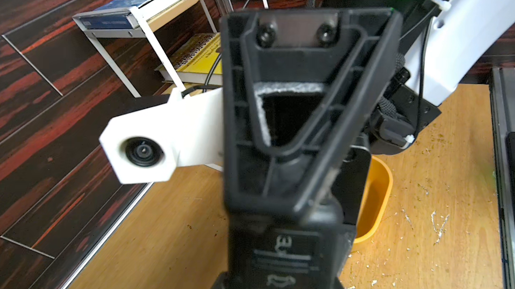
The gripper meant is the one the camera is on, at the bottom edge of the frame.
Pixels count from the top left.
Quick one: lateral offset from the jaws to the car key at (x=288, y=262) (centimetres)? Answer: right 0.5cm
